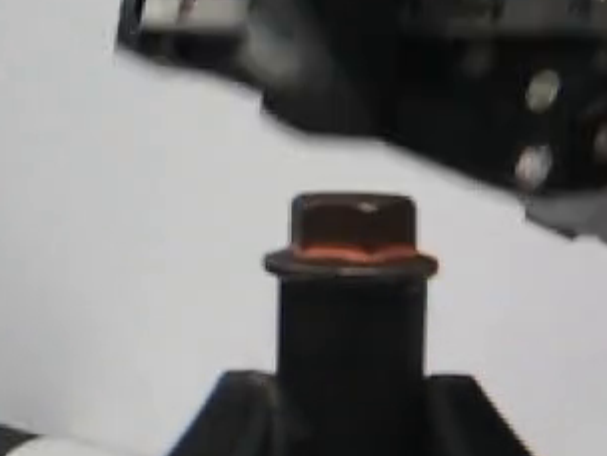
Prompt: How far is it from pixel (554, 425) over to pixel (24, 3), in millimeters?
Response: 519

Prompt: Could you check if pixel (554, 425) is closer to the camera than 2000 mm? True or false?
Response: True.

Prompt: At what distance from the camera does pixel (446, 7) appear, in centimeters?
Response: 17.6

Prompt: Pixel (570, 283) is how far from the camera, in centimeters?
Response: 69.4

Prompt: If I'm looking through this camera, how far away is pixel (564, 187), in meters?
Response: 0.177

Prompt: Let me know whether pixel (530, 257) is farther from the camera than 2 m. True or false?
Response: False.

